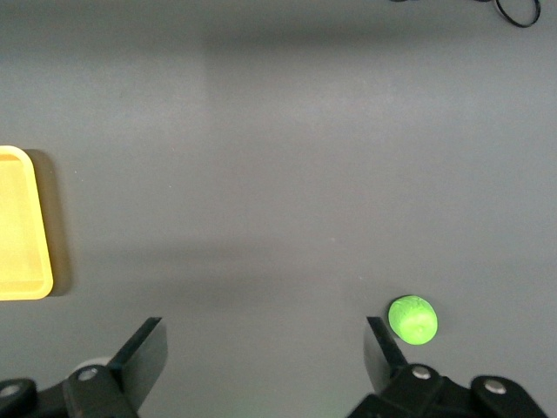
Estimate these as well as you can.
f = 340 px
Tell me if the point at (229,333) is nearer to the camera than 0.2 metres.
no

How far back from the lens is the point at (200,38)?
The point at (200,38) lies at roughly 0.530 metres from the camera.

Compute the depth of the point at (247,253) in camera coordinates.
From the viewpoint of this photo, the point at (247,253) is 0.589 metres away.

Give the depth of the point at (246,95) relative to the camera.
The range from the camera to the point at (246,95) is 0.543 metres.

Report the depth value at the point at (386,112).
The distance between the camera and the point at (386,112) comes out to 0.543 metres.

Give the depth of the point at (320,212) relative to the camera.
Along the camera's viewing axis, the point at (320,212) is 0.574 metres out.

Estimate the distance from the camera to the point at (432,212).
Looking through the camera, the point at (432,212) is about 0.570 metres away.

